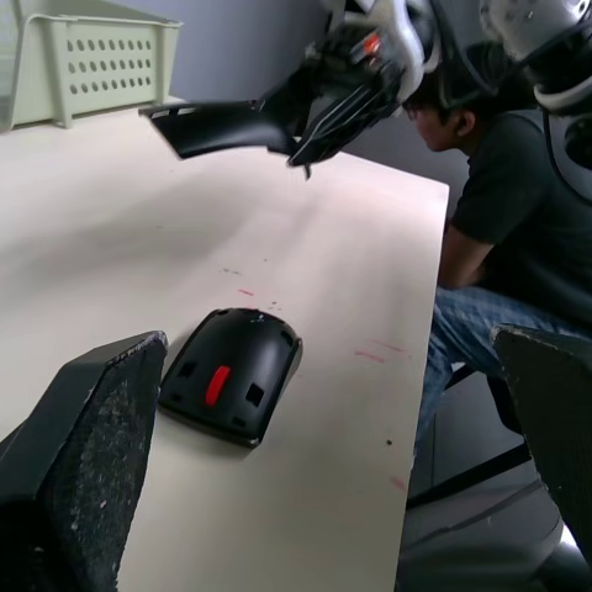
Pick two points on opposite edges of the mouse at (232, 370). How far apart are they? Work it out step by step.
True span ≈ 5.4 cm
Endpoints: (183, 347), (281, 394)
Span in pixels = √((281 - 183)² + (394 - 347)²) = 109 px
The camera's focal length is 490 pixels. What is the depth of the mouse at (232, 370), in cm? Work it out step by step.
Distance from the camera = focal length × true span / span in pixels = 490 × 5.4 / 109 = 24.3 cm
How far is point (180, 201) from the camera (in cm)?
44.7
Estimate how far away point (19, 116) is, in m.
0.495
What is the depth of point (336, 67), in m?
0.298
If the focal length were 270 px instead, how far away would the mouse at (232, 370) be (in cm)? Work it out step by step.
Distance from the camera = focal length × true span / span in pixels = 270 × 5.4 / 109 = 13.4 cm
